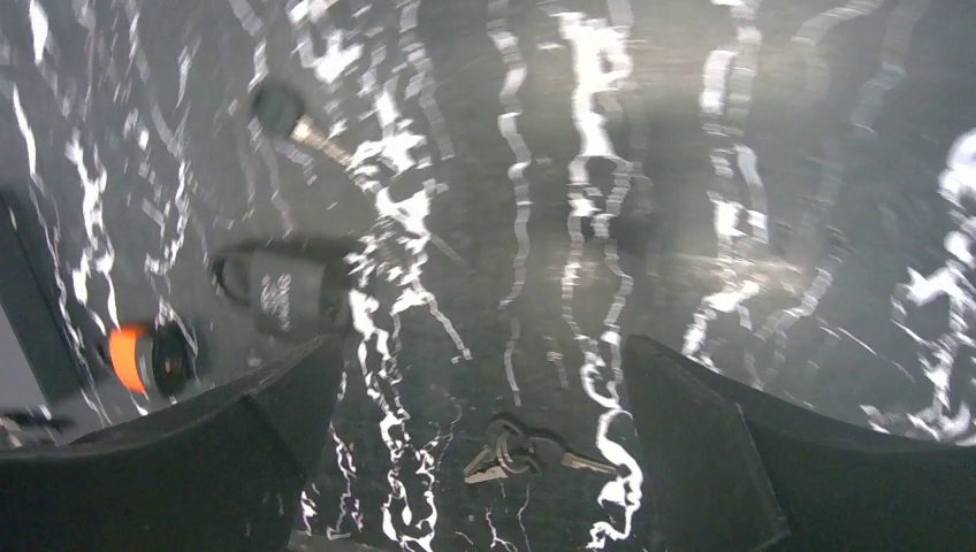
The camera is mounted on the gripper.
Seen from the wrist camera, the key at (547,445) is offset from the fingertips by 3.6 centimetres to the right.
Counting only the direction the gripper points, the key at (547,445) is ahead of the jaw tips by 2.9 centimetres.
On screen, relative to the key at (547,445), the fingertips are higher.
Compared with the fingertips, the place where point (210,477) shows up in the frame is lower.
